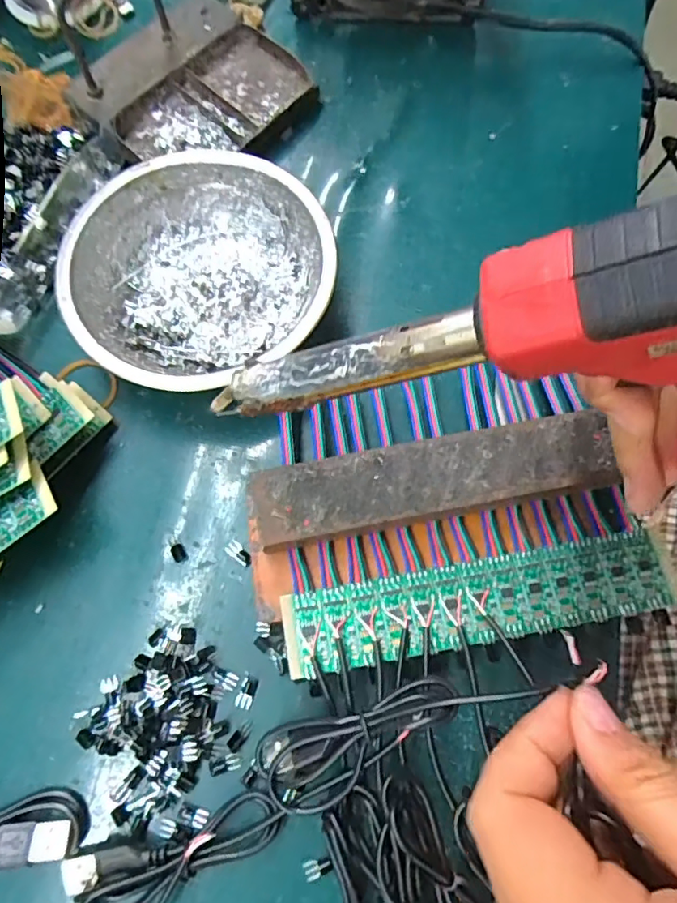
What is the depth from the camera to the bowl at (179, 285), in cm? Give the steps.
Opposite edges: (54, 270), (338, 270)
True size parallel to the image plane ≈ 14.3 cm
Size in pixels = 338 - 54 = 284 px
Focal length ≈ 550 px
Depth = focal length · true size / size in pixels = 550 · 14.3 / 284 = 27.7 cm
